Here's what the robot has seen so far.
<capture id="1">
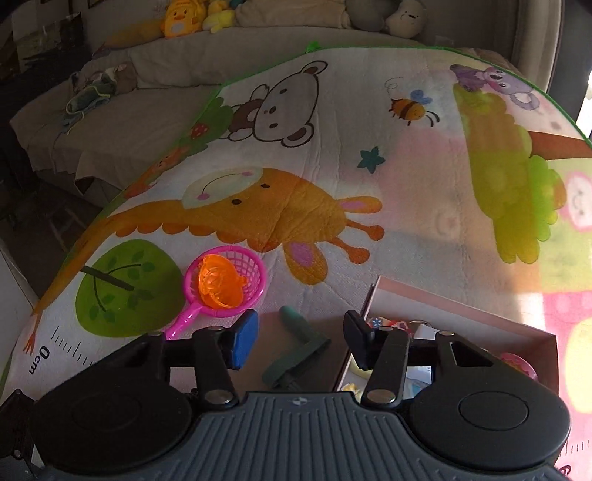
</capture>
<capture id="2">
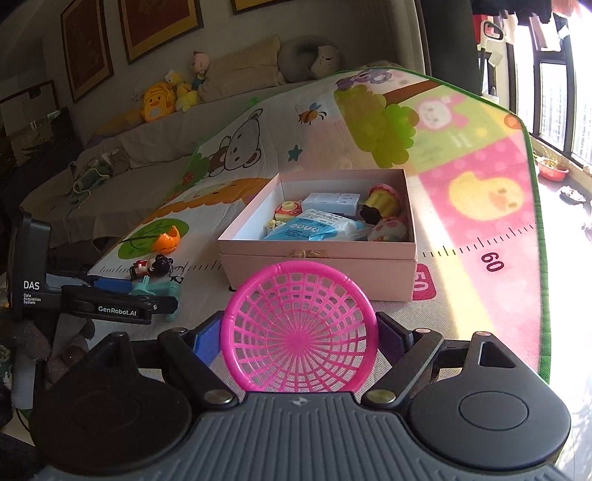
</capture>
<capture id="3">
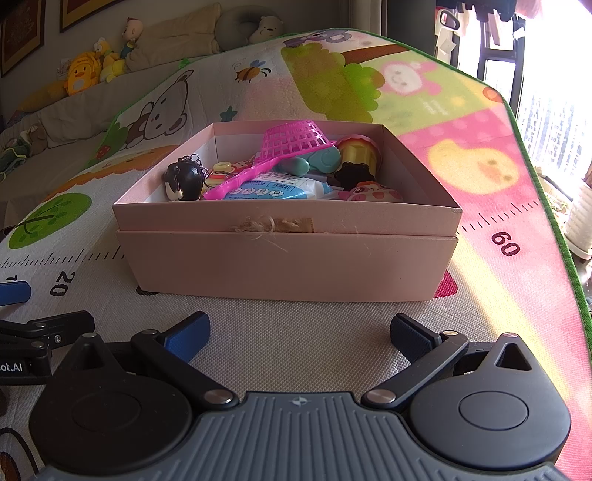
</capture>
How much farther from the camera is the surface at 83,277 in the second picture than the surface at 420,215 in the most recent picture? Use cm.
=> 11.8
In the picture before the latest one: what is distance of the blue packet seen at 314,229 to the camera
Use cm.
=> 30.4
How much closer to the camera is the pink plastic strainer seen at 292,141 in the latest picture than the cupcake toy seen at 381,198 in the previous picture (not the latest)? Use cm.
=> 11.8
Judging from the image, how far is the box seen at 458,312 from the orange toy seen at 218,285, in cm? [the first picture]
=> 22.1
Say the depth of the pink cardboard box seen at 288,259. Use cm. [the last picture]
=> 14.6
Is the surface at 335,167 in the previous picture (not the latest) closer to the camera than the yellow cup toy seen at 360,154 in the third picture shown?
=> no
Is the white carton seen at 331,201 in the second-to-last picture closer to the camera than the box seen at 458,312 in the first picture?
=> no
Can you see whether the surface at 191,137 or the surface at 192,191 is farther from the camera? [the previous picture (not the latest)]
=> surface at 191,137
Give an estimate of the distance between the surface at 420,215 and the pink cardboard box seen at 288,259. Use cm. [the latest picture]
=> 7.2
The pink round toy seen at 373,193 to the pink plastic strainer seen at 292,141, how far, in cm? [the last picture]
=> 8.9
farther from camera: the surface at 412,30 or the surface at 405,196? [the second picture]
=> surface at 412,30
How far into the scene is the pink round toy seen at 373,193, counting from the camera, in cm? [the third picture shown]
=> 20.2
